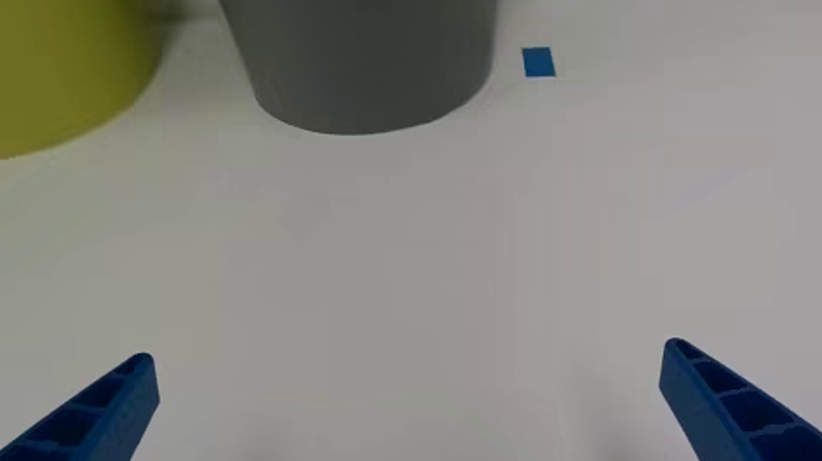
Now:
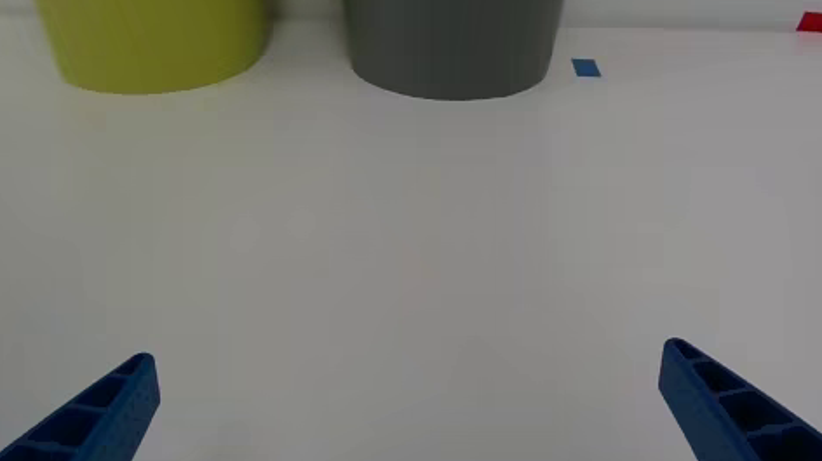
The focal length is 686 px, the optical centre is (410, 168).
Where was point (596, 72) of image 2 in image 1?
[550, 67]
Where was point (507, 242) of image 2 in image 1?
[406, 379]
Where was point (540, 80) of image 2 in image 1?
[481, 86]
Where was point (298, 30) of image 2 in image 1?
[201, 33]
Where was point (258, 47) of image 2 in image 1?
[143, 72]
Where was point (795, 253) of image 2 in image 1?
[783, 368]
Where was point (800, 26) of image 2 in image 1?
out of view
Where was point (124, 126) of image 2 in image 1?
out of view
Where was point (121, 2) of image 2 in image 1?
out of view
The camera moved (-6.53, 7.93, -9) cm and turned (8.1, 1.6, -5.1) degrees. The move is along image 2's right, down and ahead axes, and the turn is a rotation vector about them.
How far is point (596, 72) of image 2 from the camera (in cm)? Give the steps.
In image 1: (550, 67)
Lens distortion: small
Corrected for the turn = (550, 67) rotated by (-8.1, -1.6, 5.1) degrees = (533, 177)
Parallax in y = 177 − 72 = 105 px
Pixels from centre = 177 − 168 = 9 px
Depth = (focal length × move down − pixels from centre × move ahead) / parallax = (686 × 7.93 − 9 × (-9)) / 105 = (5439.98 − (-81)) / 105 = 5520.98 / 105 = 52.6 cm
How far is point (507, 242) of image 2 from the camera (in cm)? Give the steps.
In image 1: (406, 379)
Lens distortion: small
Corrected for the turn = (406, 379) rotated by (-8.1, -1.6, 5.1) degrees = (362, 489)
Parallax in y = 489 − 242 = 247 px
Pixels from centre = 489 − 168 = 321 px
Depth = (focal length × move down − pixels from centre × move ahead) / parallax = (686 × 7.93 − 321 × (-9)) / 247 = (5439.98 − (-2889)) / 247 = 8328.98 / 247 = 33.7 cm
